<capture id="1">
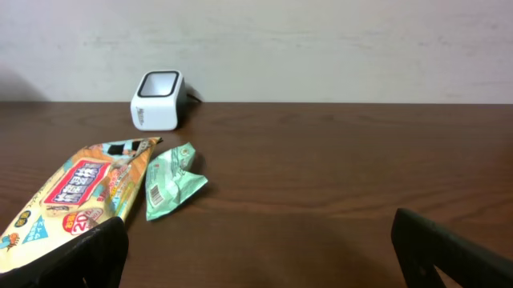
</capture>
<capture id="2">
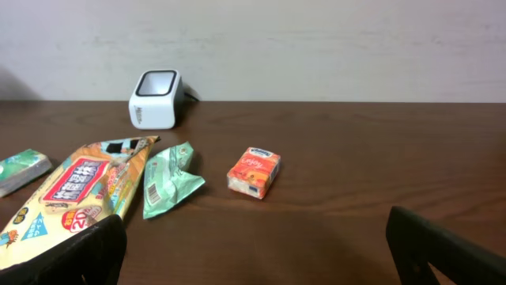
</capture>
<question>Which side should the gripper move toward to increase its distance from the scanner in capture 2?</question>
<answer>right</answer>
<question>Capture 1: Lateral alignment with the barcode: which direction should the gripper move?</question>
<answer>left</answer>
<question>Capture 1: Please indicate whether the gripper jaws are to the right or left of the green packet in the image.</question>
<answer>right</answer>
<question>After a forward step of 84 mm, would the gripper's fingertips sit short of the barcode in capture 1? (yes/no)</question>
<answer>yes</answer>
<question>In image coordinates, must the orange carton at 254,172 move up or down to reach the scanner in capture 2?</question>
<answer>up</answer>
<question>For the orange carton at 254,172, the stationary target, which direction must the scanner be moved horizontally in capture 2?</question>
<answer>right</answer>
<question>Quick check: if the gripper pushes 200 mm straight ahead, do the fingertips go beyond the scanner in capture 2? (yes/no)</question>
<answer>no</answer>
